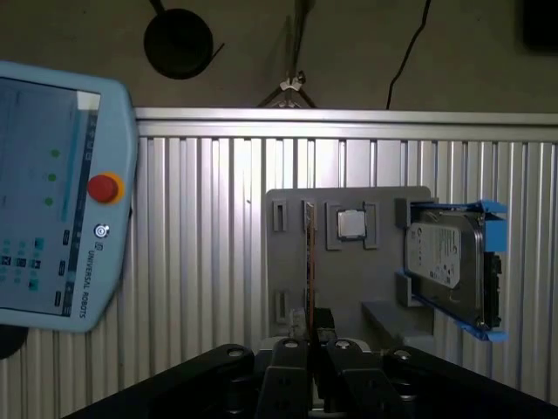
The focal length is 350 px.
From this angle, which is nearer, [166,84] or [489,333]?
[489,333]

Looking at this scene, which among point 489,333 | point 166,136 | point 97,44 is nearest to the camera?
point 489,333

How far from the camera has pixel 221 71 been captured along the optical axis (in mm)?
1209

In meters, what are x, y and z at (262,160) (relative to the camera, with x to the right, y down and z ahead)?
(-0.021, -0.066, 0.428)

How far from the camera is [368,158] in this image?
0.431 metres

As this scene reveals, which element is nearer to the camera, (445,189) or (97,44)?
(445,189)

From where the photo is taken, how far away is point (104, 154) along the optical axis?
38.6cm

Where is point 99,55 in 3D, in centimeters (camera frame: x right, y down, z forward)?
(-63.5, -55.7, 120.5)

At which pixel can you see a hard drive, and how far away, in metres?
(440,257), 0.343 metres

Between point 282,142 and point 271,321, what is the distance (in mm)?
222

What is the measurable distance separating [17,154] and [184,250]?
8.48 inches

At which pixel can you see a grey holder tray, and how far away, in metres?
[349,279], 0.428 metres

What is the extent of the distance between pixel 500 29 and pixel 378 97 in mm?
539

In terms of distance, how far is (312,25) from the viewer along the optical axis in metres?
1.217

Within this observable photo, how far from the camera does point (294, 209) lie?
0.421 metres

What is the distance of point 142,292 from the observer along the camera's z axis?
42.5 centimetres

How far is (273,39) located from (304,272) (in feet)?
3.421

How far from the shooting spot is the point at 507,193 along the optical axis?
44.2cm

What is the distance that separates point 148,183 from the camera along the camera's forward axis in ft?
1.389
